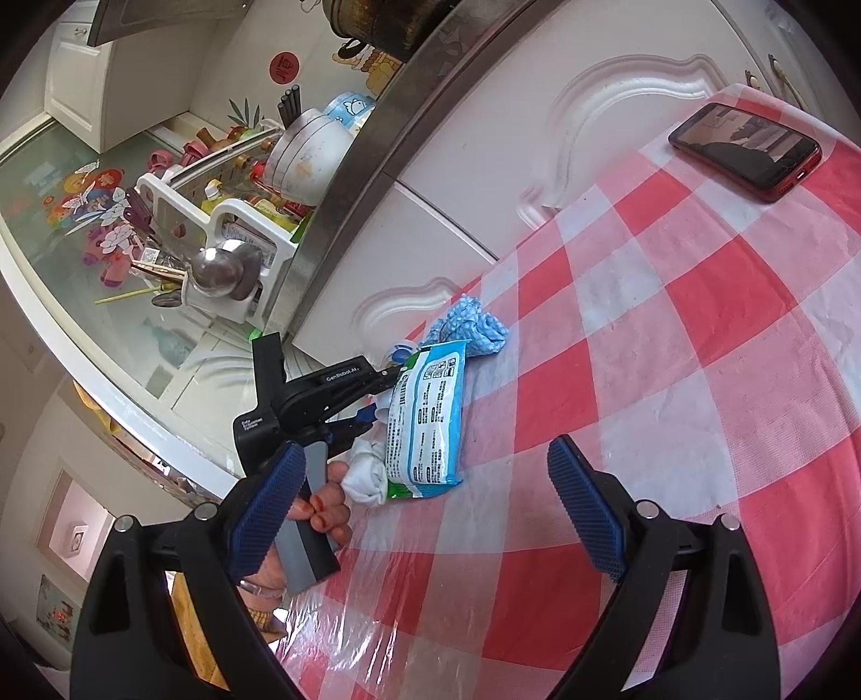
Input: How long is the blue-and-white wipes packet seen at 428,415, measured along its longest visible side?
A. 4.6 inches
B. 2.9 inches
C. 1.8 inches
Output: A
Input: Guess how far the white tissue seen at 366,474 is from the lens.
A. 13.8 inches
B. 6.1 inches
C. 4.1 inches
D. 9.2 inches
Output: D
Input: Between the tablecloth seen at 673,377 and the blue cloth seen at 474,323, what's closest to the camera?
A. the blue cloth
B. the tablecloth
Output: B
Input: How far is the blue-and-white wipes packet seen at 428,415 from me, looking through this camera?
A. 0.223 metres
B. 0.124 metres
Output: A
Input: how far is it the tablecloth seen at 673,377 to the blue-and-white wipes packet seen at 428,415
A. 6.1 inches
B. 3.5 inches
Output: A
